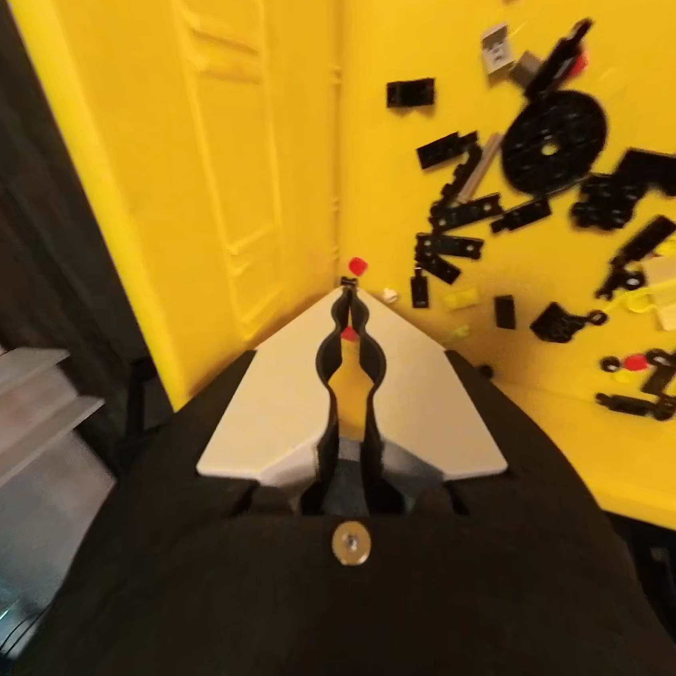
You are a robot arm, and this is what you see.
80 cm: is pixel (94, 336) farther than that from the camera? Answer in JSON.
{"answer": true}
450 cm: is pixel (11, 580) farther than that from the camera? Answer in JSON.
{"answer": false}
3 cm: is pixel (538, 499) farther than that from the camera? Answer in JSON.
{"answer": true}
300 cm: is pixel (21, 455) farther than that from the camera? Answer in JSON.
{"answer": false}
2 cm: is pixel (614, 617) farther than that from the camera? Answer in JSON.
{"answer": true}
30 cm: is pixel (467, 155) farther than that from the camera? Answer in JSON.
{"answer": false}
